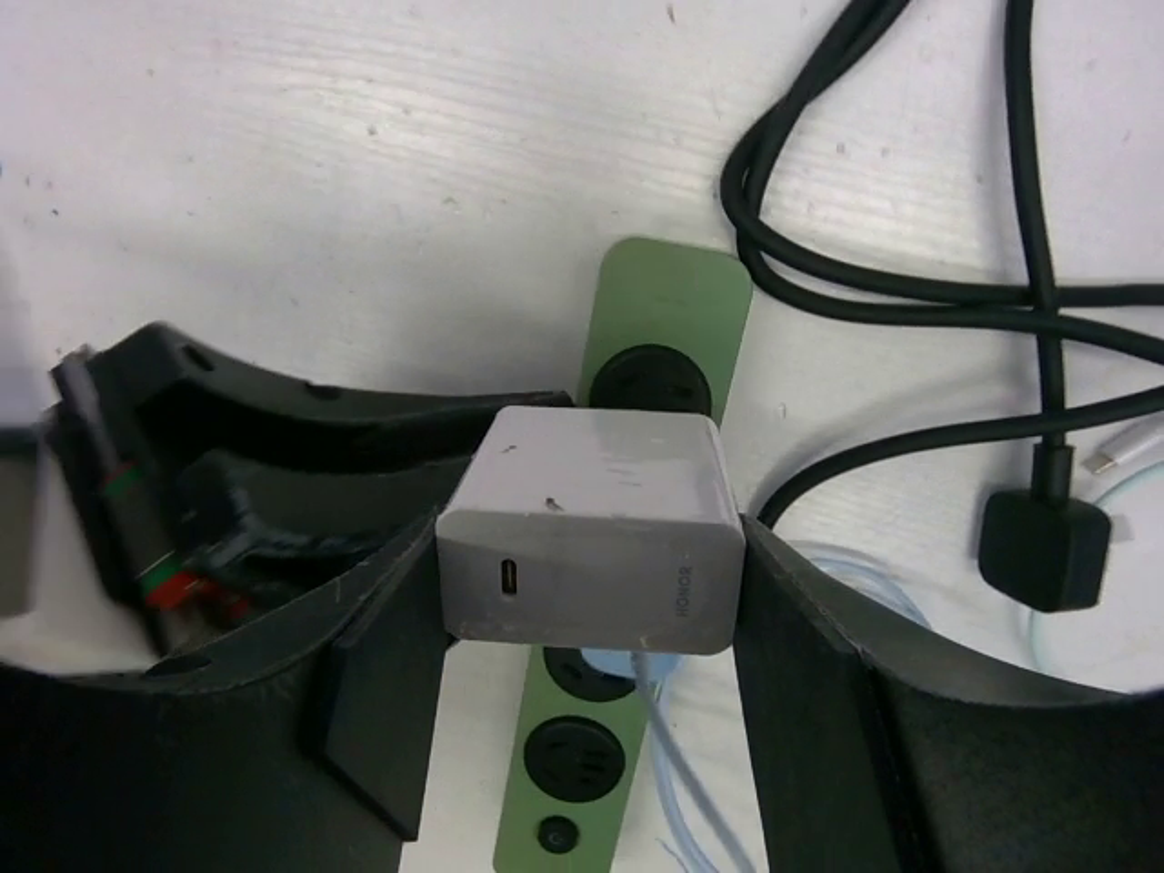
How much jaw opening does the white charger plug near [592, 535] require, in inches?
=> 2.1
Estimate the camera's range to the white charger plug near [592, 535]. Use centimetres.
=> 12.6
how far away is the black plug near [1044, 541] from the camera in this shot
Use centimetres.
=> 22.1
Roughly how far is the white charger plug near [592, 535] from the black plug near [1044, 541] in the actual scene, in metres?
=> 0.170
